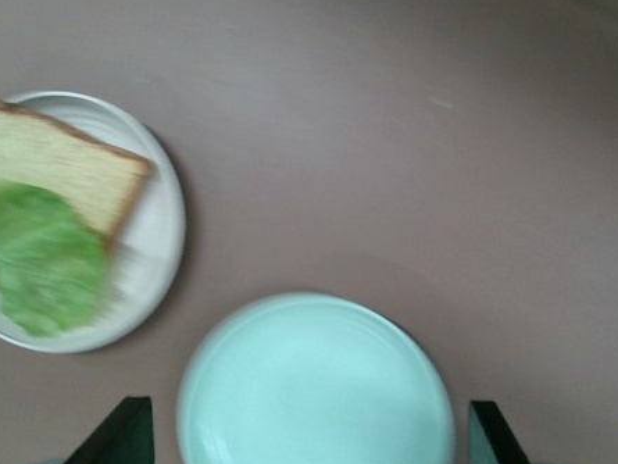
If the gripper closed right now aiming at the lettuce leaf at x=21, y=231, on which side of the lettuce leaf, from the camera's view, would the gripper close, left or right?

Right

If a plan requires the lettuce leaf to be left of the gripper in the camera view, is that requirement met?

Yes

